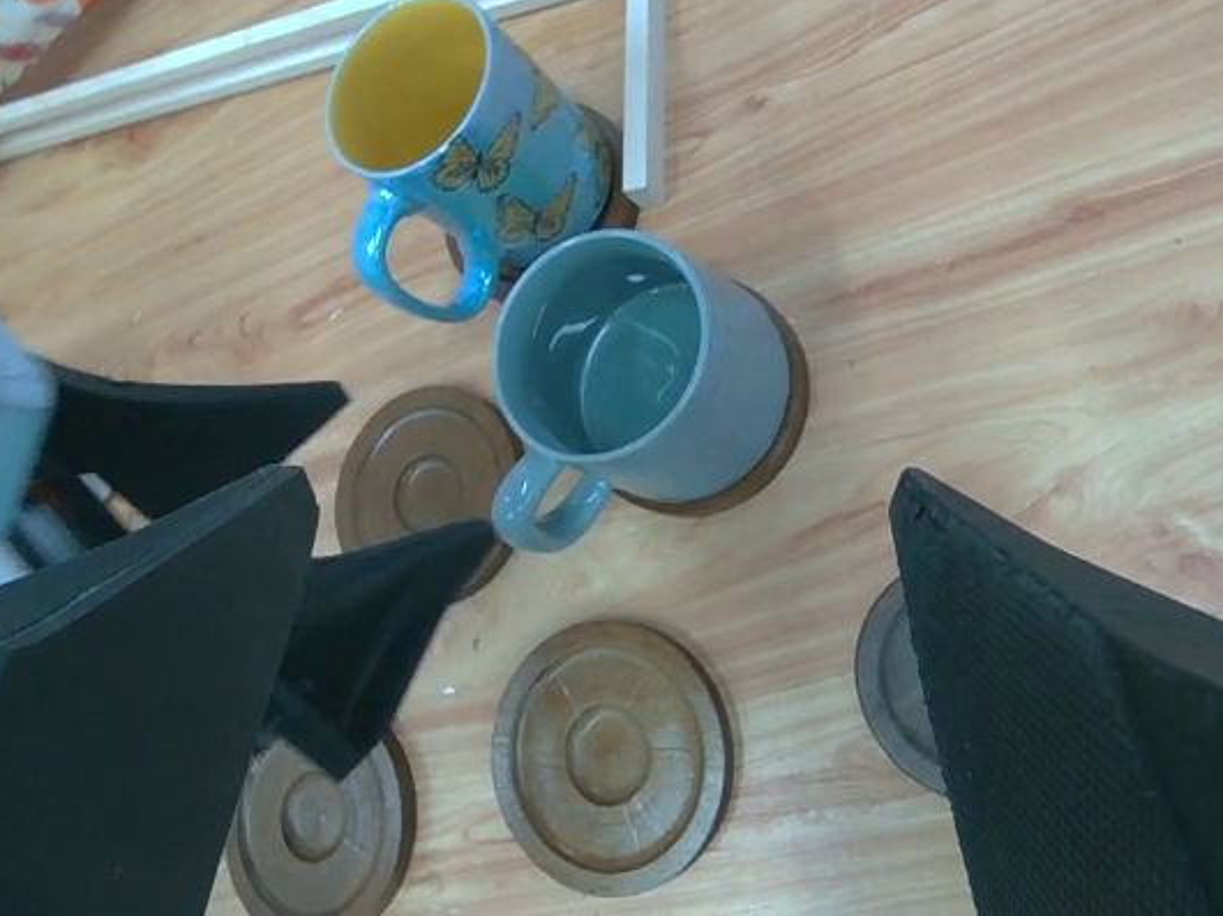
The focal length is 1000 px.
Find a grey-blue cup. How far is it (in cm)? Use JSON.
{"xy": [642, 361], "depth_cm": 45.1}
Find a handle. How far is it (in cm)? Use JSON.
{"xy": [548, 534], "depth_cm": 40.0}
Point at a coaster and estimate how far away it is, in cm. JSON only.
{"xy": [608, 744], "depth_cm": 42.1}
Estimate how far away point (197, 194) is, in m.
0.64
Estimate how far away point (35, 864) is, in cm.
8.2
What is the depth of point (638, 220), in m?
0.49
